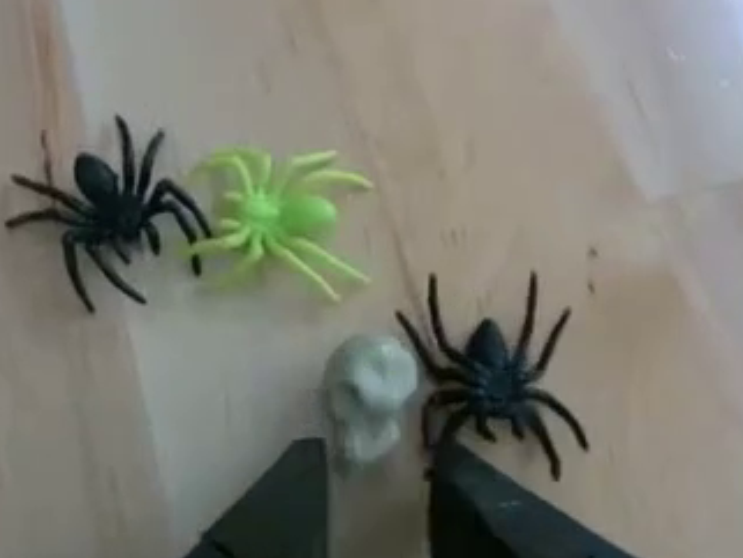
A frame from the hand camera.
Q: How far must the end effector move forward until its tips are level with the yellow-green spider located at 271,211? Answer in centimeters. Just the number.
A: 2.7
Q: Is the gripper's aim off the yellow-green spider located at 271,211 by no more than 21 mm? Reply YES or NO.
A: NO.
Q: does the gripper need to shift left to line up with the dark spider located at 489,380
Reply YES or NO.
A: NO.
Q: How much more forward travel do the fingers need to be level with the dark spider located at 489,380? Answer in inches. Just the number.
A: 0.5
